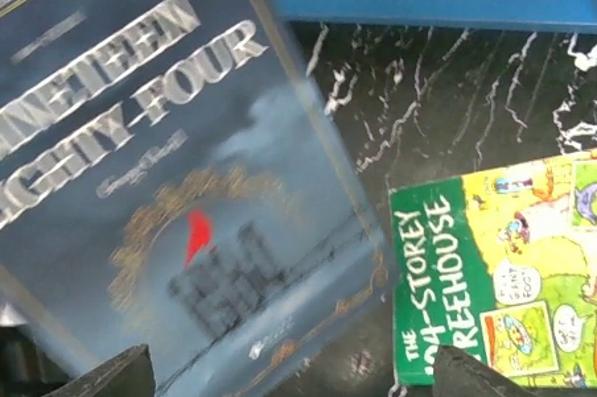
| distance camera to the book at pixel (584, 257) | 31.1 centimetres |
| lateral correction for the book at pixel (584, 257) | 16.5 centimetres right |
